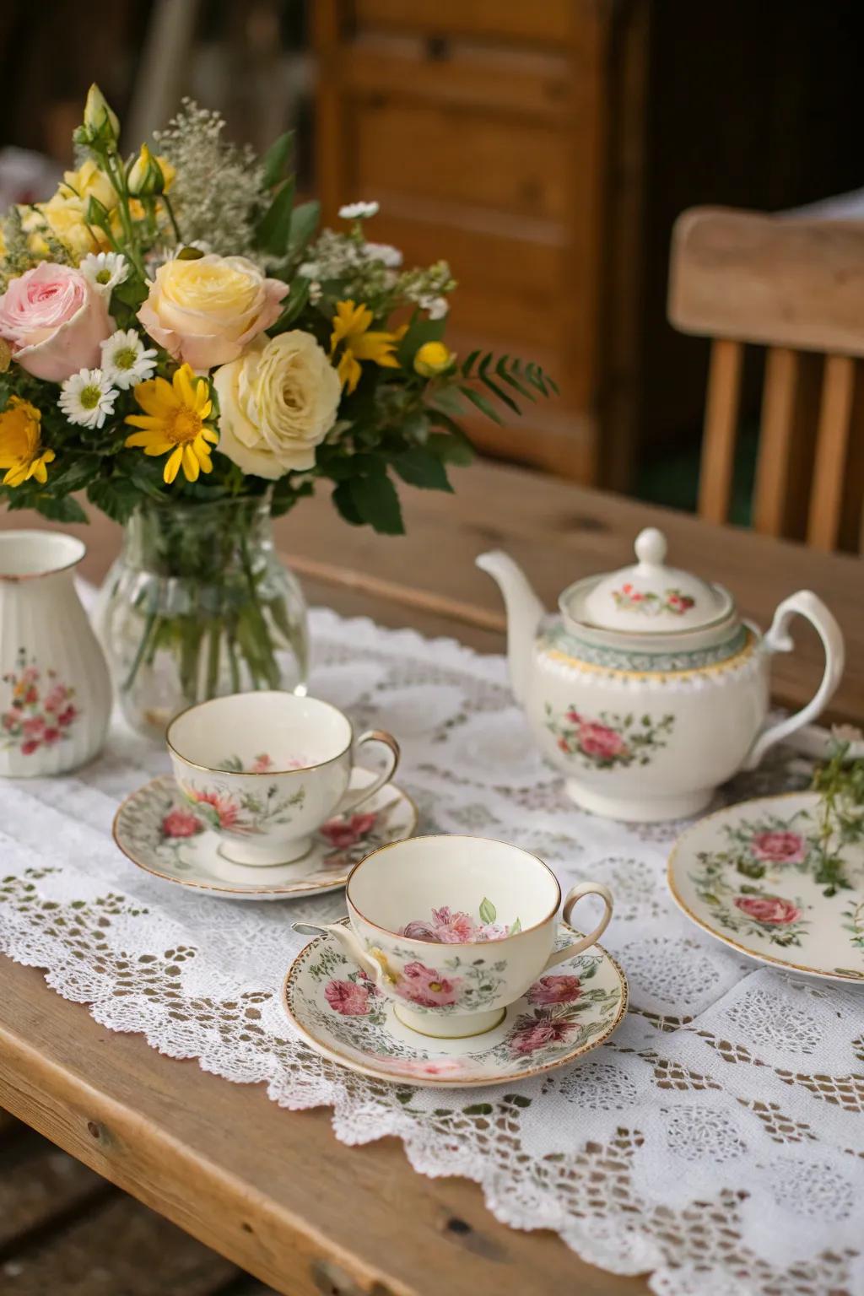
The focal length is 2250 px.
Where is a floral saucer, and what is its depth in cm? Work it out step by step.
Pixel: (454, 1061)
Endpoints: (288, 1015), (619, 1020)
Size in the image = sqrt((619 - 288)^2 + (1020 - 1015)^2) = 331 px
Actual size ≈ 16.1 cm
Distance from the camera = focal length * actual size / size in the image = 2250 * 16.1 / 331 = 109.4 cm
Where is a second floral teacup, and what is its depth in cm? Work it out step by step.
Pixel: (455, 930)
Endpoints: (297, 930), (610, 916)
Size in the image = sqrt((610 - 297)^2 + (930 - 916)^2) = 313 px
Actual size ≈ 15.4 cm
Distance from the camera = focal length * actual size / size in the image = 2250 * 15.4 / 313 = 110.7 cm
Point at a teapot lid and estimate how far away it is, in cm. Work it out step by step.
Pixel: (646, 595)
Endpoints: (561, 596), (731, 595)
Size in the image = sqrt((731 - 561)^2 + (596 - 595)^2) = 170 px
Actual size ≈ 9.7 cm
Distance from the camera = focal length * actual size / size in the image = 2250 * 9.7 / 170 = 128.4 cm
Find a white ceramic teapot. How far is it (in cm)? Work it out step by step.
Pixel: (650, 681)
Endpoints: (510, 660), (824, 706)
Size in the image = sqrt((824 - 510)^2 + (706 - 660)^2) = 317 px
Actual size ≈ 18.0 cm
Distance from the camera = focal length * actual size / size in the image = 2250 * 18.0 / 317 = 127.8 cm
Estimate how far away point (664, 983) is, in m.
1.152
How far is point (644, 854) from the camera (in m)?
1.270
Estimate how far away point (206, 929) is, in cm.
119.3
